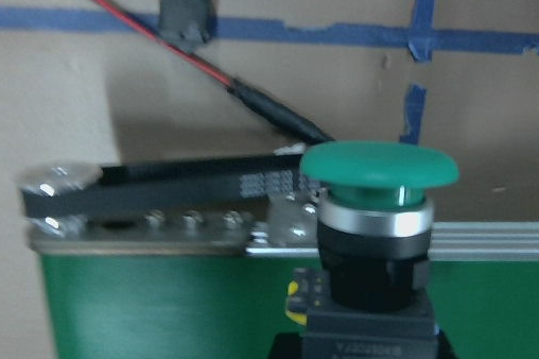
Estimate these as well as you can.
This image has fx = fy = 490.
[request] how far away is the green button seen at column 368, row 173 from the camera in this shot
Measure in cm.
[reply] 12.0 centimetres
[request] Measure longest side of the green button seen at column 368, row 173. Measure in cm.
[reply] 3.8 centimetres
